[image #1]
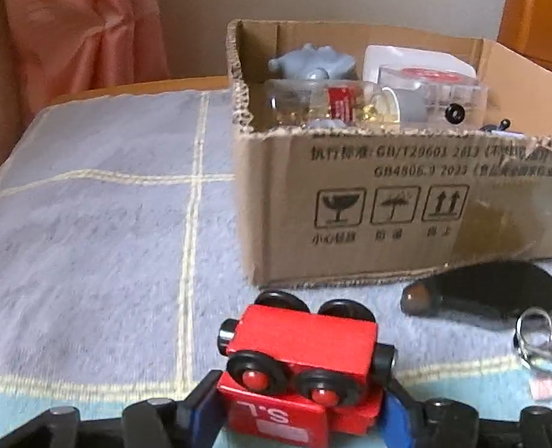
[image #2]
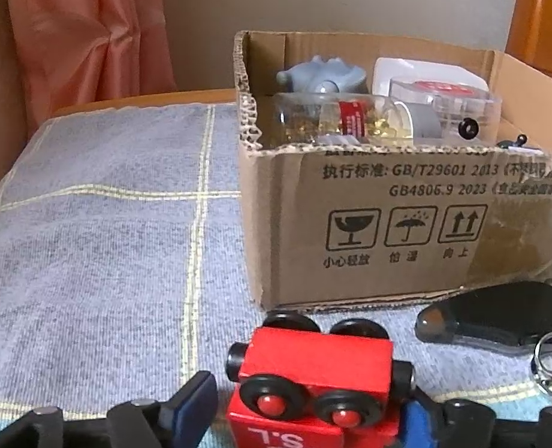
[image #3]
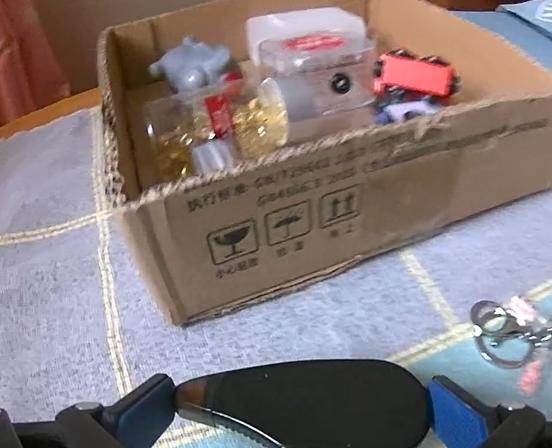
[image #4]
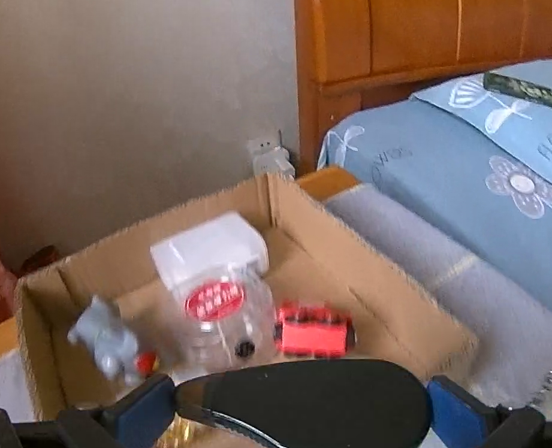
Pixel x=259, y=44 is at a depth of 92.3 cm.
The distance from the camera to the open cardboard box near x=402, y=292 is 29.3 cm.
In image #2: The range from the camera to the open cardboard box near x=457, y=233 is 17.8 cm.
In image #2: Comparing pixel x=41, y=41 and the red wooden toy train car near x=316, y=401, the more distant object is pixel x=41, y=41.
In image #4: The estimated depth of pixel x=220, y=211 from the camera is 40.2 cm.
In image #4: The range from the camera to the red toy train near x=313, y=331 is 27.8 cm.
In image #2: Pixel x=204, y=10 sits 84.4 cm from the camera.
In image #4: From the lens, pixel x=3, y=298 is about 67.4 cm away.
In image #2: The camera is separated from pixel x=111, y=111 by 37.5 cm.
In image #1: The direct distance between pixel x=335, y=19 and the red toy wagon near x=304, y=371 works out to 91.7 cm.
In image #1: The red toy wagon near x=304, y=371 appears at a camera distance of 12.0 cm.
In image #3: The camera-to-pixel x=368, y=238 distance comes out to 21.3 cm.
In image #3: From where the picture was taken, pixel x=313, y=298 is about 21.3 cm away.
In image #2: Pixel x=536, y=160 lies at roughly 16.1 cm from the camera.
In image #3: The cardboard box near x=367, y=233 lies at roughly 21.0 cm from the camera.
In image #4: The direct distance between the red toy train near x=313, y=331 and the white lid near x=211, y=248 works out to 12.4 cm.
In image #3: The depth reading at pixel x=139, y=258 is 16.6 cm.
